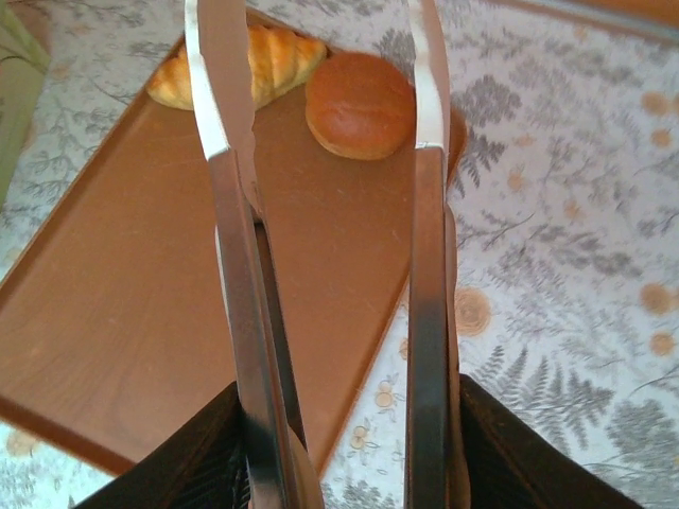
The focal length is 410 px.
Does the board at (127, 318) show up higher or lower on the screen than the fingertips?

In the photo, the board at (127, 318) appears higher than the fingertips.

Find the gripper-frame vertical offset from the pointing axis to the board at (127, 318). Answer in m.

Go 0.106 m down.

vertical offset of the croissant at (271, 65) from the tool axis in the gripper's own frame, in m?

Shift 0.061 m up.

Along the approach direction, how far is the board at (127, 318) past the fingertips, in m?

0.181 m from the fingertips.

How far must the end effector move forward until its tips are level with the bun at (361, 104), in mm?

Roughly 268 mm.

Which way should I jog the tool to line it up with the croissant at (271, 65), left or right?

Left for the croissant at (271, 65).

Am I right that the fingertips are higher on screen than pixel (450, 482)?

Yes.

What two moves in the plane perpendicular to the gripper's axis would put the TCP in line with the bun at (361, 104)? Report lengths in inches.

It's 0.5 in right and 1.3 in up.

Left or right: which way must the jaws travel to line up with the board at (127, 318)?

Confirmed: left.

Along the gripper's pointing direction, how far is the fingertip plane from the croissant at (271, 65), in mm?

Around 298 mm to go.

